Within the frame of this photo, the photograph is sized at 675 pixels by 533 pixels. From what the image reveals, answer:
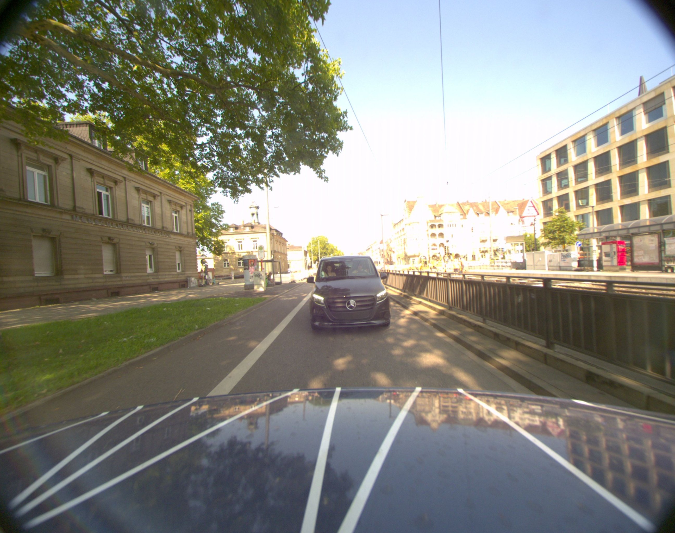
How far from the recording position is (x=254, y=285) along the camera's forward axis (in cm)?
1748

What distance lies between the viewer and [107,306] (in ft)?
40.3

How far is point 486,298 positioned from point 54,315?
16039 mm

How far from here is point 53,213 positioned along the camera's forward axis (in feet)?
42.1

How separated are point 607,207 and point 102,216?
54862 mm

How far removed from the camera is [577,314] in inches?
107

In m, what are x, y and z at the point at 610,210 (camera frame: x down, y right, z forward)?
(-7.76, 35.82, 31.29)

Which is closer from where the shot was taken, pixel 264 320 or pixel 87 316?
pixel 264 320

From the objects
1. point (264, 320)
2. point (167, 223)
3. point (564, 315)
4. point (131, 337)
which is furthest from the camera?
point (167, 223)

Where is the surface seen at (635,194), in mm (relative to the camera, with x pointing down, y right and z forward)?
(-9002, 35735, 28531)

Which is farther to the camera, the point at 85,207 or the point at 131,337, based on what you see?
the point at 85,207

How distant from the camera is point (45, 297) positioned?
12316 mm

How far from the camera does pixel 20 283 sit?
37.5 feet

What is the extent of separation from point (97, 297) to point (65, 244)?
11.6 feet

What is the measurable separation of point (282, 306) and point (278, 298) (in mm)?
3296

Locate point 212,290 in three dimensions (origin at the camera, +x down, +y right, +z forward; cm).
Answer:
(184, -1110, 2075)

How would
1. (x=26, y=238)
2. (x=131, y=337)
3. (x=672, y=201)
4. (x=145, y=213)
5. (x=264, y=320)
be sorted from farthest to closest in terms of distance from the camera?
(x=672, y=201) → (x=145, y=213) → (x=26, y=238) → (x=264, y=320) → (x=131, y=337)

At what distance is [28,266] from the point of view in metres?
11.7

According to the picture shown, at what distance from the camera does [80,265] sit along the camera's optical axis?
554 inches

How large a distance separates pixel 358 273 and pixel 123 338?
20.9ft

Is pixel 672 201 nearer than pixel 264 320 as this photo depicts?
No

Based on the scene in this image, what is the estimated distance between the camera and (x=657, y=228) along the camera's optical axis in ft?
38.8

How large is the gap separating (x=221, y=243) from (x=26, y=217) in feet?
72.0
